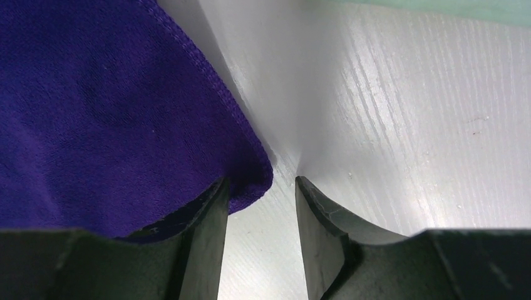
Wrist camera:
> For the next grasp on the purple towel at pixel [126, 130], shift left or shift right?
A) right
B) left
B
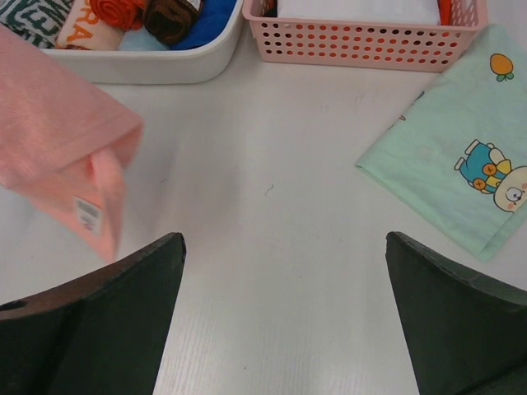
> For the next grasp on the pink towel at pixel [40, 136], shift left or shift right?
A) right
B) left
B
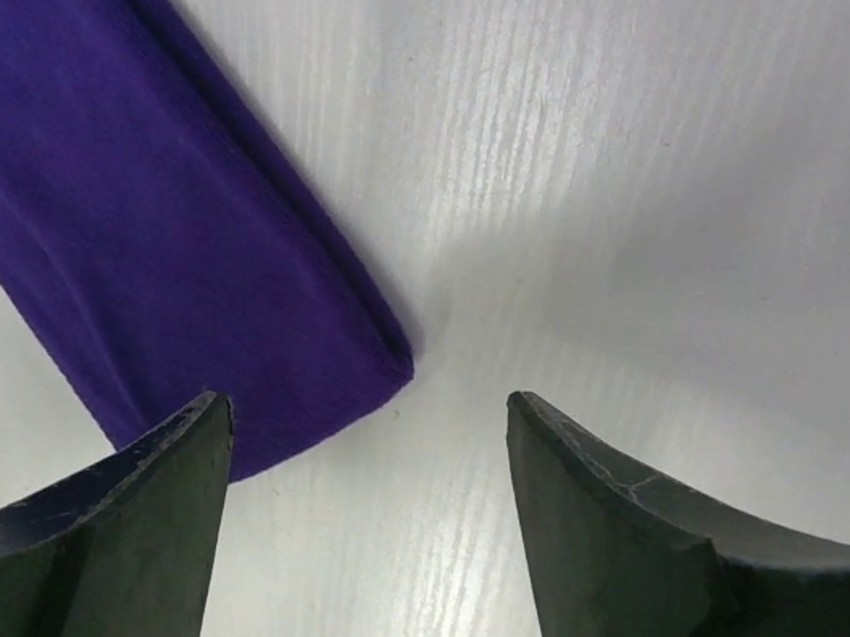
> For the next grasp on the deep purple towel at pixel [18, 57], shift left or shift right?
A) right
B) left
B
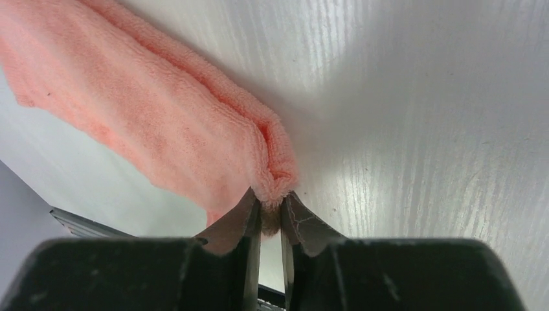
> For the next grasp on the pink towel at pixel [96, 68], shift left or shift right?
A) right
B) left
B
